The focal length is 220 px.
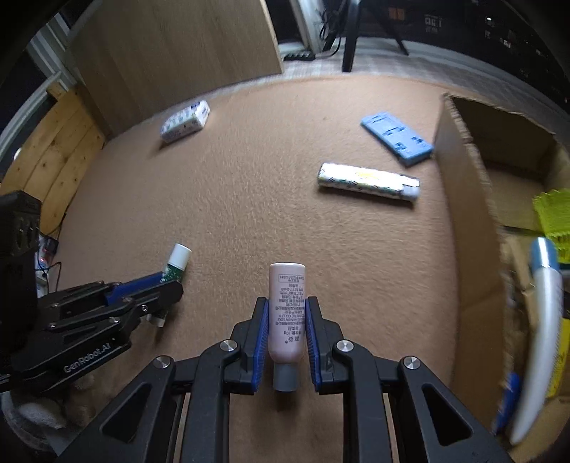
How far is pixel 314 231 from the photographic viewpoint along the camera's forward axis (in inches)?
6.36

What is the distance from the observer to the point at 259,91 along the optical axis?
0.911 ft

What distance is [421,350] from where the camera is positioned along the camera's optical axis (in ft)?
0.358

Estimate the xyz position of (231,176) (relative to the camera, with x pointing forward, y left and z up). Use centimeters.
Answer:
(21.0, 5.5, 7.1)

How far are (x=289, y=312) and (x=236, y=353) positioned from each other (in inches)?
1.51

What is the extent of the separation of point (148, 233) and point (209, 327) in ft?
0.458

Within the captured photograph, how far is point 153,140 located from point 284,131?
27.6 centimetres

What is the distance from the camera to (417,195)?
0.459ft

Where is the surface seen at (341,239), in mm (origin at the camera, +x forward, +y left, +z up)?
(153, -39, 6)

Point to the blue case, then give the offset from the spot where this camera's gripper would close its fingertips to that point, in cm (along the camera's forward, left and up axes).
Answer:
[397,137], offset (3.9, -10.4, 14.0)

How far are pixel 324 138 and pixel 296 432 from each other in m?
0.250

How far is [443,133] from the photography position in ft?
0.409

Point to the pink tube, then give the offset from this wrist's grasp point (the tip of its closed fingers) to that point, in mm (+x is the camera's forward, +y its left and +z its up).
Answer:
(287, 313), offset (-25, 0, 4)

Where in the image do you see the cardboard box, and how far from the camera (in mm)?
(463, 213), 108 mm

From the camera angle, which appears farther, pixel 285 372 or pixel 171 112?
pixel 171 112

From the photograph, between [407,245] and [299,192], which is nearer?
[407,245]

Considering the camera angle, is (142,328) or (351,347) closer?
(351,347)

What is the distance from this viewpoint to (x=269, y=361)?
13.3cm

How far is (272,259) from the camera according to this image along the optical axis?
16.2 centimetres

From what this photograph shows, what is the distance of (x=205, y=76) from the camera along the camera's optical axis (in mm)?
313
